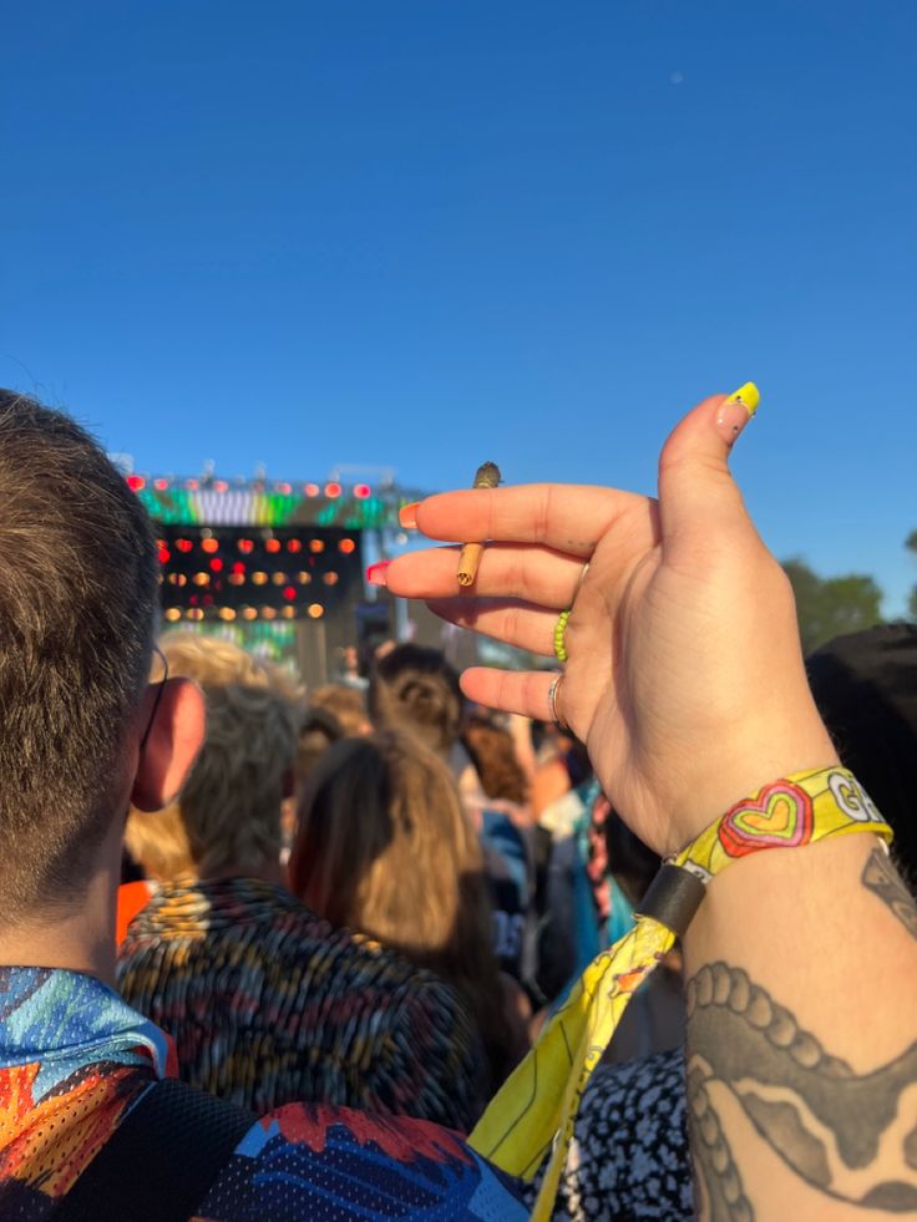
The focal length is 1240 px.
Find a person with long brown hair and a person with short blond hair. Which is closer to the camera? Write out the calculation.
Person with long brown hair: pixel (404, 870), depth ≈ 155.7 cm
Person with short blond hair: pixel (264, 942), depth ≈ 131.4 cm
Depths: 131.4 < 155.7
Answer: person with short blond hair
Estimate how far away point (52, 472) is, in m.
0.787
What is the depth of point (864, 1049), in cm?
65.9
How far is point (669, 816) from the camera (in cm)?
78.1
